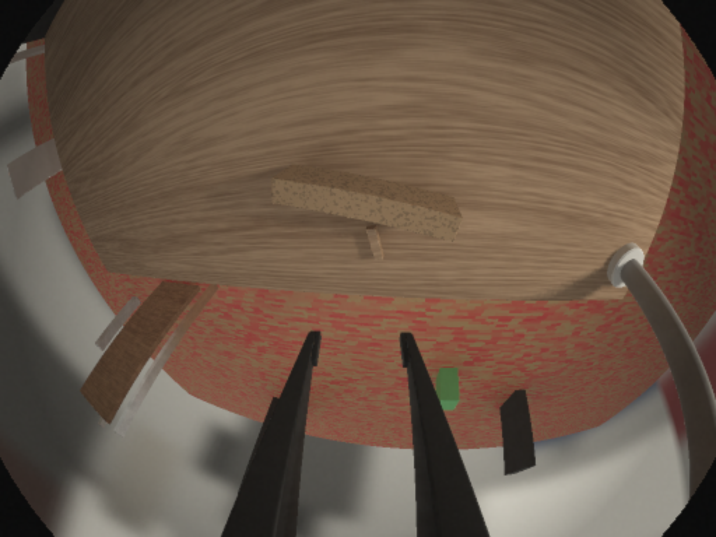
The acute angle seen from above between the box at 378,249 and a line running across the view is 75 degrees.
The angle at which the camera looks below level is 51 degrees.
